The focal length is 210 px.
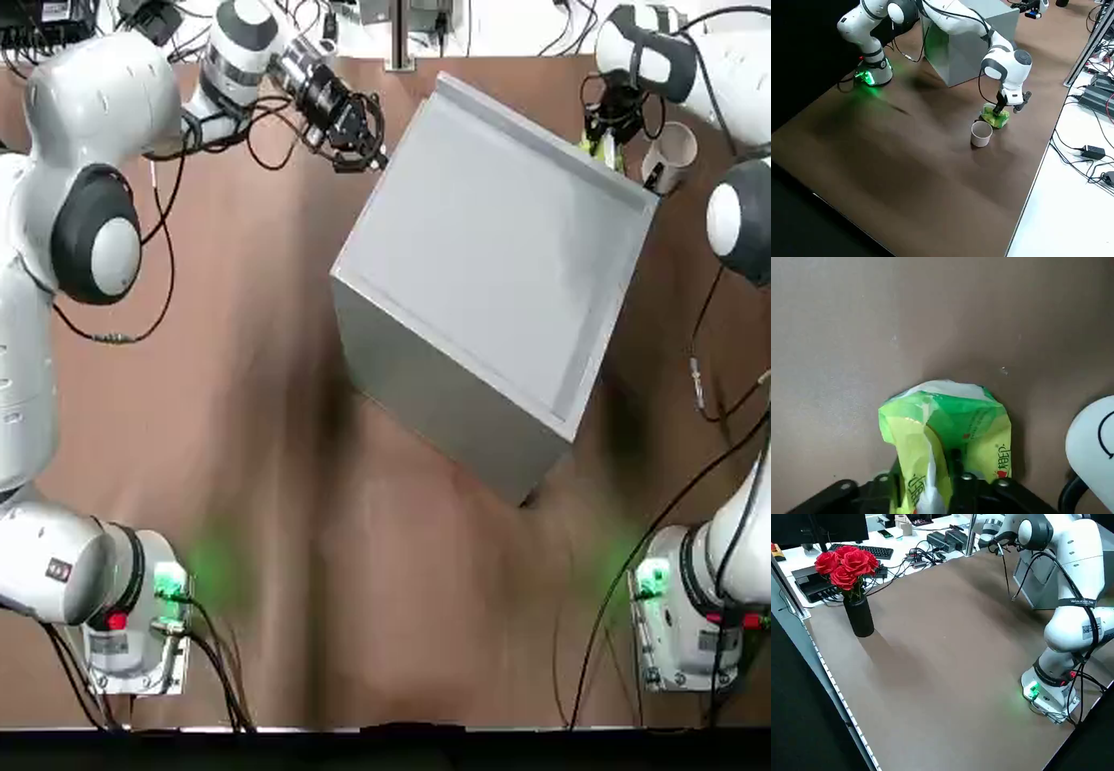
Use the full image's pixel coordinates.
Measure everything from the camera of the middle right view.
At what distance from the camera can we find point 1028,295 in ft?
0.529

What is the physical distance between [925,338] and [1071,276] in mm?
122

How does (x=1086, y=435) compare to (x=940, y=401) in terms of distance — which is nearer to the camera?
(x=940, y=401)

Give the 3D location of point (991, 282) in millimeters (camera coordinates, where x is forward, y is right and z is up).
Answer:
(161, 38, 81)

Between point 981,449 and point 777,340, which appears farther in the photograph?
point 777,340

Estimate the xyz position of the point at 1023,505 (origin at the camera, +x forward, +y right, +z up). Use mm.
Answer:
(85, 33, -49)

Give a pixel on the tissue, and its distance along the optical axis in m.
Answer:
(942, 428), 0.129 m

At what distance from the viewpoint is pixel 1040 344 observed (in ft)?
0.555

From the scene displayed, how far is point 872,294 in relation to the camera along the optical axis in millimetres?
167

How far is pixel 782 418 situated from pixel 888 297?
0.153 meters

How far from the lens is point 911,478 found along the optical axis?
114mm

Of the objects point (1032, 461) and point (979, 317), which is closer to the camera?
point (979, 317)

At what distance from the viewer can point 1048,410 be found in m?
0.181

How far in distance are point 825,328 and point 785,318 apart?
3.5 centimetres

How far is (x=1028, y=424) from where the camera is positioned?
18.5 cm

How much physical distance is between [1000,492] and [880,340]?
14.3 cm

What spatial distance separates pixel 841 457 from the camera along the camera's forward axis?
203 mm

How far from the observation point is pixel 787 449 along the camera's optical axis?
8.02 inches
